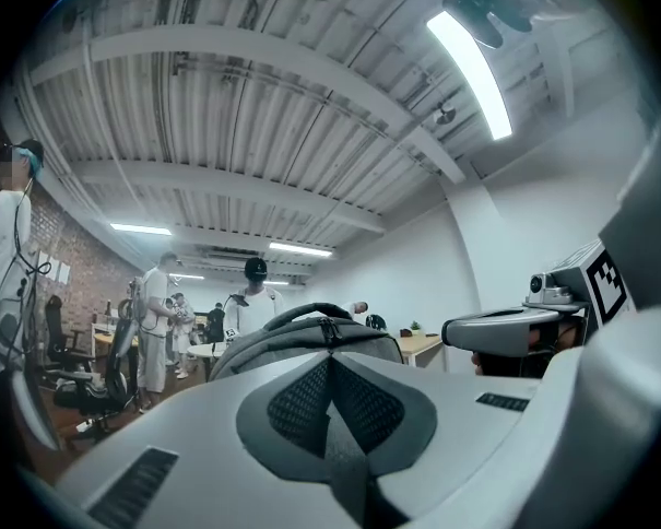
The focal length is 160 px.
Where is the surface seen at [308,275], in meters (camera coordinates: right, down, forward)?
(-0.720, 0.377, 5.387)

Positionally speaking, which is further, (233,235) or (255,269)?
(233,235)

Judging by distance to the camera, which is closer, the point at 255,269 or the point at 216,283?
the point at 255,269

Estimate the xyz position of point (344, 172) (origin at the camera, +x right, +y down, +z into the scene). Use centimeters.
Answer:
(19.1, -125.1, 206.4)

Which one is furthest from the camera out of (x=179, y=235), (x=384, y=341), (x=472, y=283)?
(x=179, y=235)

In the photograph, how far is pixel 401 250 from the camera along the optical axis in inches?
111.33

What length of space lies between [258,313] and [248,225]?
245.4 centimetres

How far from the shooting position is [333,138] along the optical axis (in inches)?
62.16

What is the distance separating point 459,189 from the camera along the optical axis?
1806 millimetres

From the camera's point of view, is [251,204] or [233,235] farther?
[233,235]

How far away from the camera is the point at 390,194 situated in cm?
257.7

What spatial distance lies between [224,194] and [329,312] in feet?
7.37

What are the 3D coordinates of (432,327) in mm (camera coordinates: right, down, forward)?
(1571, 971, 2226)

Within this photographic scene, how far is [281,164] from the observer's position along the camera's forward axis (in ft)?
6.08

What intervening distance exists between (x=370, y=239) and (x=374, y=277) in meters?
0.80

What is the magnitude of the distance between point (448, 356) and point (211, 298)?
5.79 metres

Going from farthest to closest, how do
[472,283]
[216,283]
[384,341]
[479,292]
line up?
[216,283], [472,283], [479,292], [384,341]

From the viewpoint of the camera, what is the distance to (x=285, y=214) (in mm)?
2878

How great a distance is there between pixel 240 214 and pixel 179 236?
142.2 cm

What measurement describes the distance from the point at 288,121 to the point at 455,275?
281.6cm

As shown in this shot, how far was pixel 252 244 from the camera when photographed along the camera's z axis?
3.40 metres

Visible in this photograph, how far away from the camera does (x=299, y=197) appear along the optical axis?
7.420ft

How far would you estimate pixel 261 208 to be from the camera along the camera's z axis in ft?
8.64
